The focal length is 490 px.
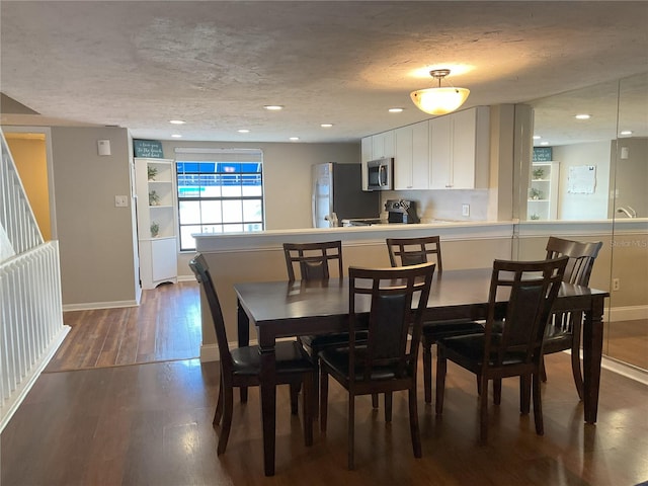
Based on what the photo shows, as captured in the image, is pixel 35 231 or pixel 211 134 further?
pixel 211 134

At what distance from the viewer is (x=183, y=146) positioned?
7160 millimetres

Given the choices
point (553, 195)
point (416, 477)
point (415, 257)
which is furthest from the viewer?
point (553, 195)

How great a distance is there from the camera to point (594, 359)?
2707 mm

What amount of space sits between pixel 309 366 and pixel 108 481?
106 centimetres

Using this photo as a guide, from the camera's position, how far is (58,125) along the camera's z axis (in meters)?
5.29

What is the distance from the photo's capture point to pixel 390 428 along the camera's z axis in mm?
2727

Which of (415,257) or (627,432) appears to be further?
(415,257)

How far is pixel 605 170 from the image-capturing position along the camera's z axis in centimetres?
392

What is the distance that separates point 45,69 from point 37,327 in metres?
1.95

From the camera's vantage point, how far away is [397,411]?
2947mm

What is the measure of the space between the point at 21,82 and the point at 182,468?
2618 millimetres

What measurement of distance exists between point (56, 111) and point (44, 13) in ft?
8.73

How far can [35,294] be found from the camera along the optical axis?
3652 millimetres

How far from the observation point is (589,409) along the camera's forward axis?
107 inches

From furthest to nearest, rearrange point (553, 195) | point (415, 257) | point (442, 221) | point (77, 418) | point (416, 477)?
point (442, 221) > point (553, 195) > point (415, 257) > point (77, 418) > point (416, 477)

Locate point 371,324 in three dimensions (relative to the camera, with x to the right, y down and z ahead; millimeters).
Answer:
(219, 379, 2268)

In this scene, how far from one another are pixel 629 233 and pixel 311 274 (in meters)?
2.59

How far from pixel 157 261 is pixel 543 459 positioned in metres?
5.74

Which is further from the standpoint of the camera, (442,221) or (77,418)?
(442,221)

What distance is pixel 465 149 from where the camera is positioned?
451 cm

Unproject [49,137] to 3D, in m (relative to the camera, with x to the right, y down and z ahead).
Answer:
(-3.02, -1.16, 5.36)

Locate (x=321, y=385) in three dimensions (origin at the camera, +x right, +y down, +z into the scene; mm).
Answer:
(-14, 787, 2701)
